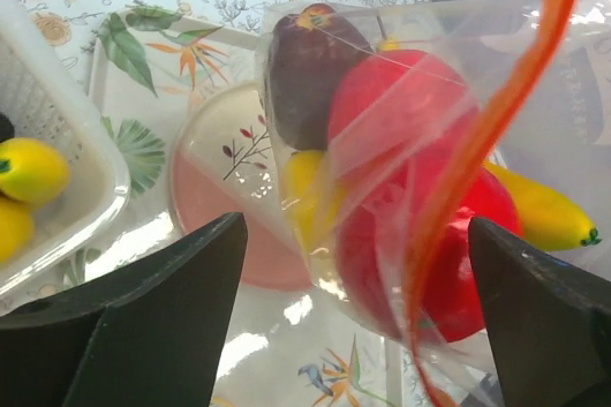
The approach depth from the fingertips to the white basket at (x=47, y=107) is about 13.3 cm.
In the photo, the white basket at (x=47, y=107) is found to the left of the gripper.
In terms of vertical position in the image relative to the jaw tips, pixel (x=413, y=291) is further down.
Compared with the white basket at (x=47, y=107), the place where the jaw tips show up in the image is lower.
